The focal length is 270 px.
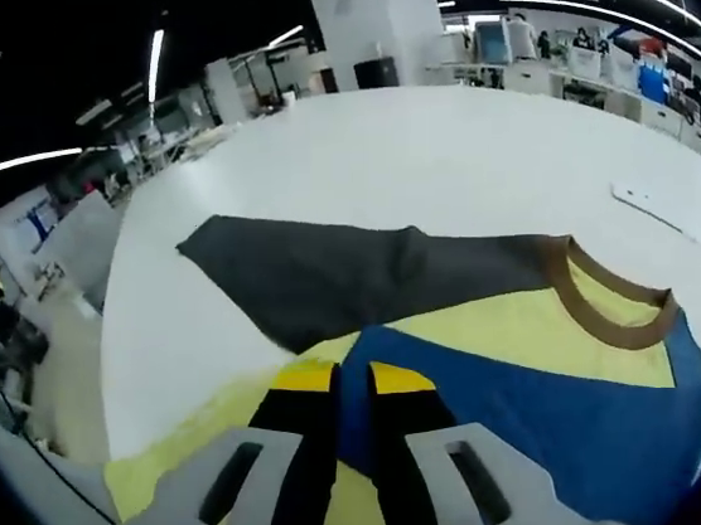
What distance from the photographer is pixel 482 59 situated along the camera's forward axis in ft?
5.038

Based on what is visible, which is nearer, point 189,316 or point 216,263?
point 189,316

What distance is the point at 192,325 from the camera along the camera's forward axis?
22.6 cm

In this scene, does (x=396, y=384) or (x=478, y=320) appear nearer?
(x=396, y=384)

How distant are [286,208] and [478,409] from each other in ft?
1.026

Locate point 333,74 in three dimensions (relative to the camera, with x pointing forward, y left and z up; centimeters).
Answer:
(274.0, 22.2, 234.2)

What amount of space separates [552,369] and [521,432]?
0.146 ft

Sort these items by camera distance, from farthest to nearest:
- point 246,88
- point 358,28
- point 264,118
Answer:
point 246,88
point 358,28
point 264,118

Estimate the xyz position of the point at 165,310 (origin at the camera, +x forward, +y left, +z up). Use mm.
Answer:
(253, 214, -59)

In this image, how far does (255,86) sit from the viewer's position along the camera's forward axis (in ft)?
15.422

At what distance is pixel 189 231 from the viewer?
1.277ft

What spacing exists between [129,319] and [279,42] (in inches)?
244.13

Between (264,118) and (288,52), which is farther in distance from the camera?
(288,52)

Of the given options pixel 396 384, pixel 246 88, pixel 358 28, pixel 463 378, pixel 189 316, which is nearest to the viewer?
pixel 396 384

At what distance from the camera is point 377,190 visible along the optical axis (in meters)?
0.318

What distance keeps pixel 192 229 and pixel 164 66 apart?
600.4 centimetres

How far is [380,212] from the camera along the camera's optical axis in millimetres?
282

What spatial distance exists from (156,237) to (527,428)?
1.930ft

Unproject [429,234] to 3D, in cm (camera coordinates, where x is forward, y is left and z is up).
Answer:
(23.5, -7.2, 2.5)

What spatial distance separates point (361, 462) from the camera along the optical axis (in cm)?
11.3

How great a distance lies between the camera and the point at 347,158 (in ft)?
1.392

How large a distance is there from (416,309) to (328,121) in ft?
2.201

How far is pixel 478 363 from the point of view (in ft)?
0.453
